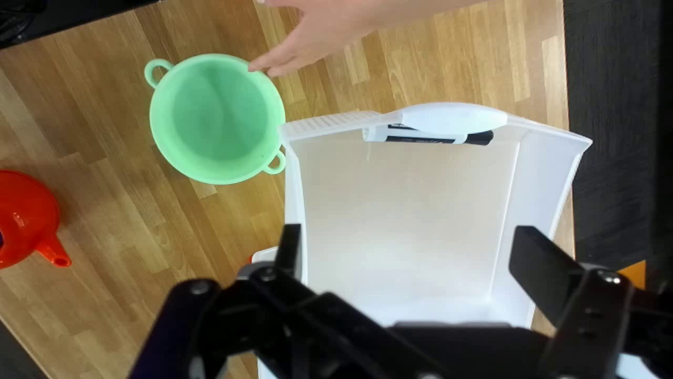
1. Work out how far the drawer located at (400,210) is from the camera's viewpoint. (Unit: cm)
37.1 cm from the camera.
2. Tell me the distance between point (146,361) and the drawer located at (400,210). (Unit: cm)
30.8 cm or so.
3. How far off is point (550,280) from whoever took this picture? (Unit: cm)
I'd say 13.2 cm.
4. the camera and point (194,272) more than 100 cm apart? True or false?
false
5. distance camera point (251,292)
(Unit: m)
Close to 0.110 m.
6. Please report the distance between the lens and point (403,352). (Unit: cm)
About 7.5 cm.
